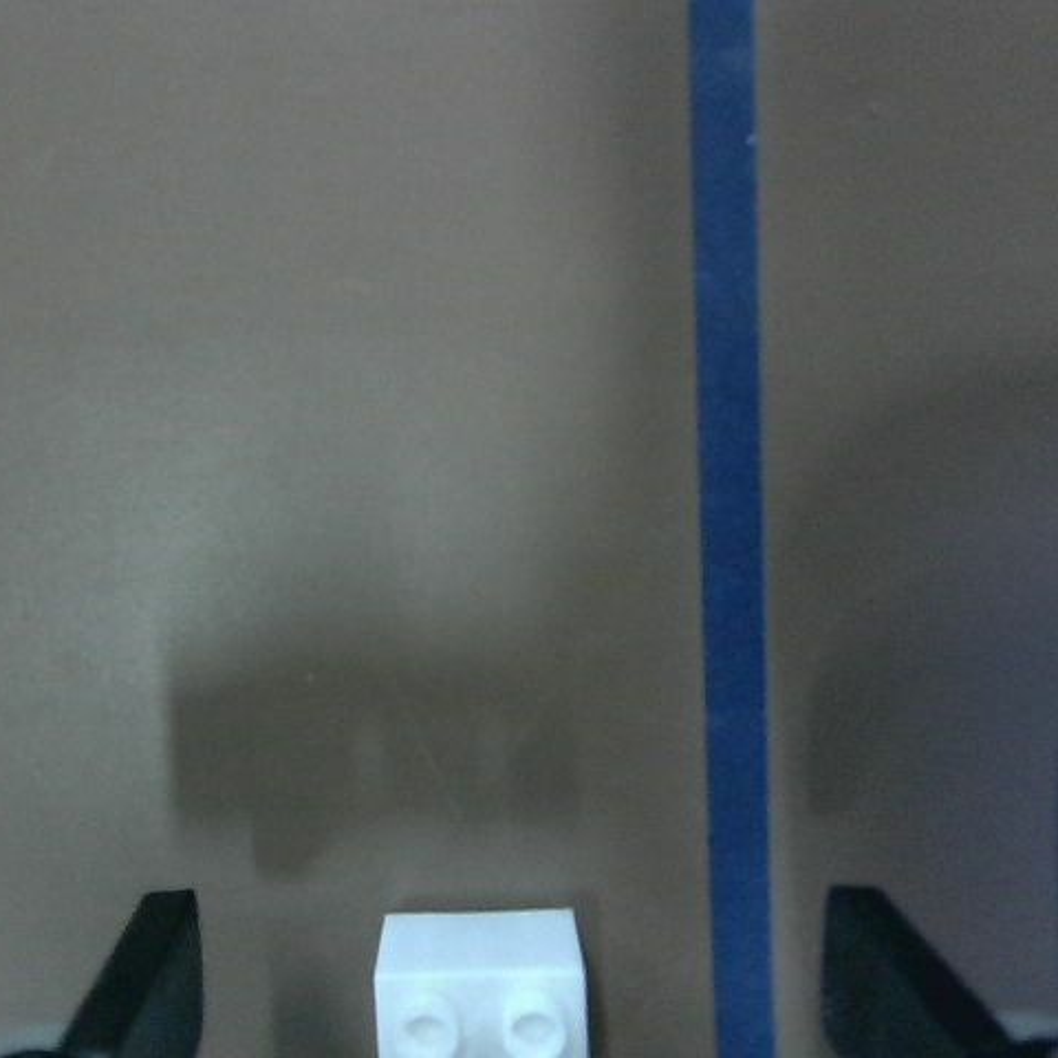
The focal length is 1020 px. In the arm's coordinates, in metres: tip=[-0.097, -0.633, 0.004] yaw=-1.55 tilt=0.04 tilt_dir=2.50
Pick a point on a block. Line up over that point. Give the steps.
Block: at (479, 979)
Spot straight below the gripper: (514, 877)
Offset right in the image ≈ -0.006 m
Offset up in the image ≈ -0.008 m
Image right, in the arm's axes = (cos(yaw), sin(yaw)) = (cos(-1.55), sin(-1.55)) = (0.021, -1.000)
Image up, in the arm's axes = (-sin(yaw), cos(yaw)) = (1.000, 0.021)
Move = offset right × image right + offset up × image up = -0.006 × (0.021, -1.000) + (-0.008) × (1.000, 0.021) = (-0.008, 0.006) m
Goal = tip + move = (-0.097, -0.633) + (-0.008, 0.006) = (-0.105, -0.627) m
Distance to move = √((-0.008)² + 0.006²) = 0.010 m
Already lined up (within 0.02 m)? 0.010 < 0.02, so yes
